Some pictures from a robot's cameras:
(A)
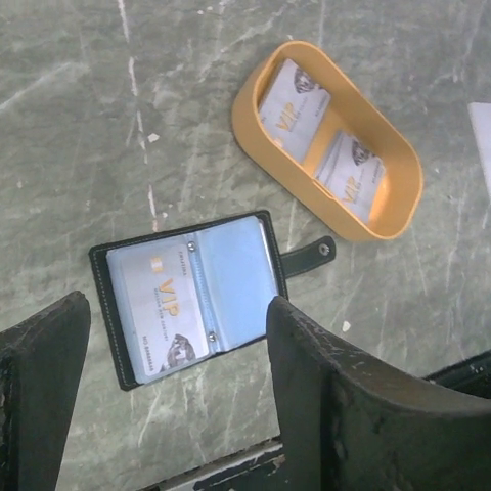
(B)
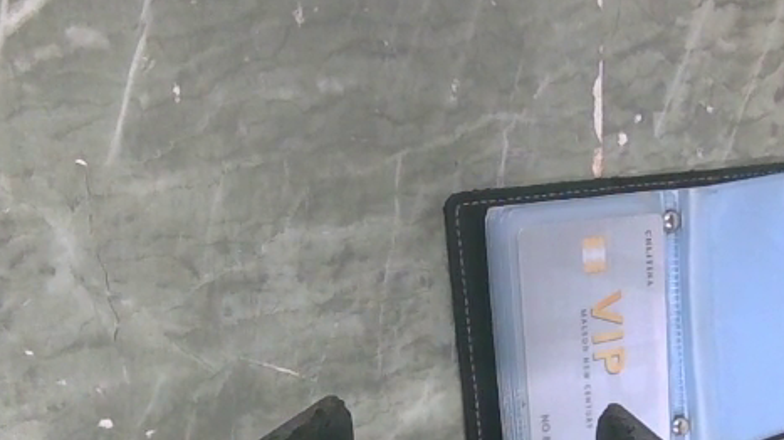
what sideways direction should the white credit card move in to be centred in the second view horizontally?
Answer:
Left
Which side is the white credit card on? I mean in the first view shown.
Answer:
Left
